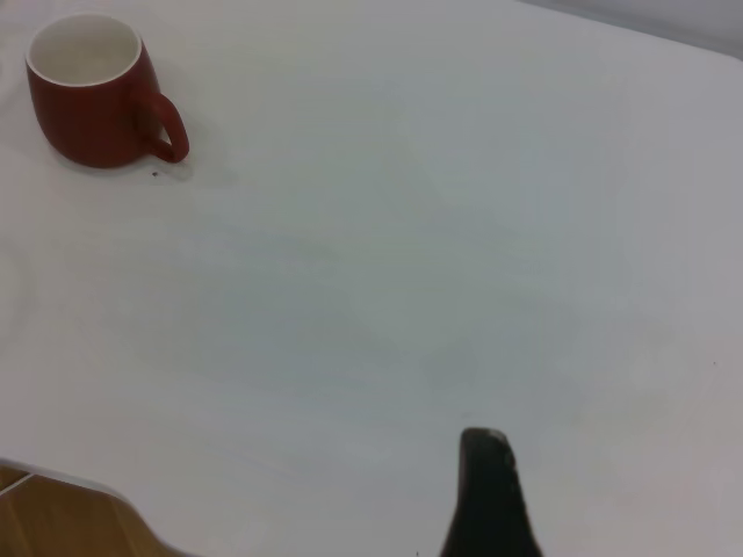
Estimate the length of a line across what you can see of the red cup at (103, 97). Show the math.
True span ~ 9.4 cm
Opposite edges: (42, 128), (154, 72)
Apparent span = sqrt((154 - 42)**2 + (128 - 72)**2) = 125 px
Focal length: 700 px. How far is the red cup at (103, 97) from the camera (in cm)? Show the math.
Distance = focal length * true span / apparent span = 700 * 9.4 / 125 = 52.6 cm
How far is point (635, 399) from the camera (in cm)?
50.7
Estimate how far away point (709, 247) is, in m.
0.582
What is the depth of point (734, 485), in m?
0.480
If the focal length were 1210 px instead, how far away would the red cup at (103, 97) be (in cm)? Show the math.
Distance = focal length * true span / apparent span = 1210 * 9.4 / 125 = 91.0 cm
